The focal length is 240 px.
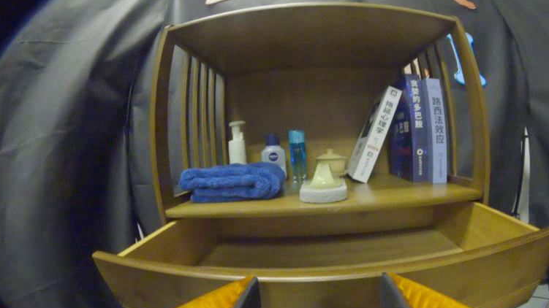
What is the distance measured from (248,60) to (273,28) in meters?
0.178

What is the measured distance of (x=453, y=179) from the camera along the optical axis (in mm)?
371

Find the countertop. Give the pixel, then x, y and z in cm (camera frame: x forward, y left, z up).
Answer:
[389,195], at (34.3, -18.1, -7.2)

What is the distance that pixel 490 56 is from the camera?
0.613 m

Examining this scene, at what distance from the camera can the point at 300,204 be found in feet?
1.104

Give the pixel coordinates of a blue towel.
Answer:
(232,180)

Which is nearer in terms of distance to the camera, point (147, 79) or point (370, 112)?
point (370, 112)

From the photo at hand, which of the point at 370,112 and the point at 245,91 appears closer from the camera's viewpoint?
the point at 370,112

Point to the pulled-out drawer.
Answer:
(323,274)

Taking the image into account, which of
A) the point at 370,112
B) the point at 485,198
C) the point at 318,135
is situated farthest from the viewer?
the point at 318,135

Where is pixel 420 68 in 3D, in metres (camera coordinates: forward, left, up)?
(0.478, -0.340, 0.262)

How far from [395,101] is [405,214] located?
287mm

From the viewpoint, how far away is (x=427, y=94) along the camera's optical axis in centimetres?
40.8

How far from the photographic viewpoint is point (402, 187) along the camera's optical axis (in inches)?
15.16

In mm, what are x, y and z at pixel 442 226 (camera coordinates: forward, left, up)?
(367, -330, -158)

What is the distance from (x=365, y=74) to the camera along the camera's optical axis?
650 millimetres

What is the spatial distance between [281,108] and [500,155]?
0.863 m

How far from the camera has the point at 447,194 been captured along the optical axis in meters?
0.299

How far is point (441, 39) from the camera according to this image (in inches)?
14.82

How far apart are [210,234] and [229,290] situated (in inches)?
14.55
